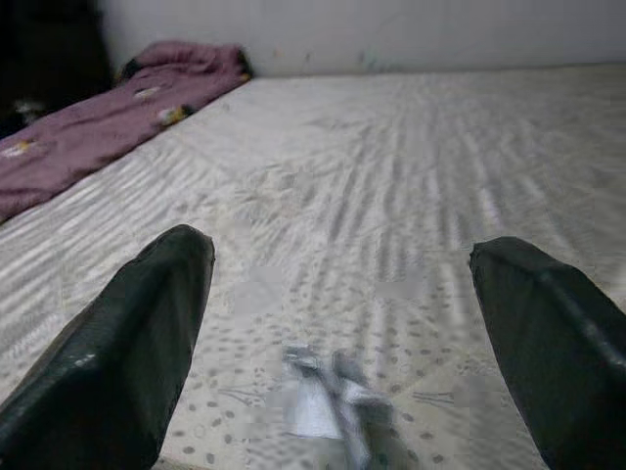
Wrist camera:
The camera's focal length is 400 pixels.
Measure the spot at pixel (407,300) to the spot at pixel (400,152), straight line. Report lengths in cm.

About 41.0 centimetres.

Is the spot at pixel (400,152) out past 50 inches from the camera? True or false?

False.

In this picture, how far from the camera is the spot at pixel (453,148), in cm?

73.9 centimetres or so.

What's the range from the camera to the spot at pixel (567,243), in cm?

I'd estimate 46.7 centimetres.

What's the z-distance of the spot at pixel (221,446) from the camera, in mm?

It's 291 millimetres away.

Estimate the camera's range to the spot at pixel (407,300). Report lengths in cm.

Close to 40.3 centimetres.

